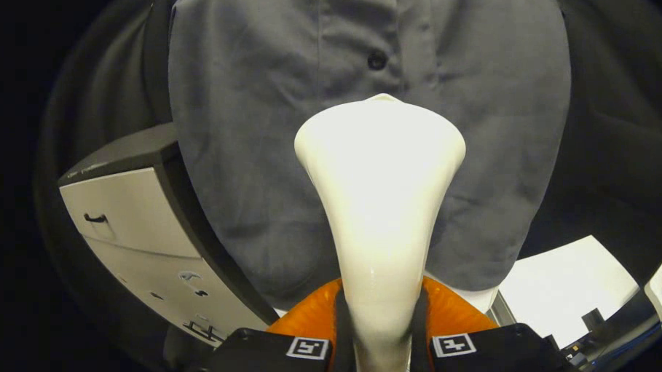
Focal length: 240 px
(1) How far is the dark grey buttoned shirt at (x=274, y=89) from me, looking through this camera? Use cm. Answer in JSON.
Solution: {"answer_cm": 19.5}
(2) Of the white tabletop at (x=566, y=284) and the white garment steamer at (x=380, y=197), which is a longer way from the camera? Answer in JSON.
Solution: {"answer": "white tabletop"}
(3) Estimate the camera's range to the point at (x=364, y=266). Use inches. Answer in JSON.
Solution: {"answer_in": 4.3}
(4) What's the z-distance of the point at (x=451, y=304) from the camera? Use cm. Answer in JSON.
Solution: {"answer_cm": 8.8}
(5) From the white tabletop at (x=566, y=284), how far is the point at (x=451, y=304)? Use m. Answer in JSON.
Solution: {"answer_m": 0.702}
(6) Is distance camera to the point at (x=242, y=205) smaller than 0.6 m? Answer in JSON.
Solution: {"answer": true}
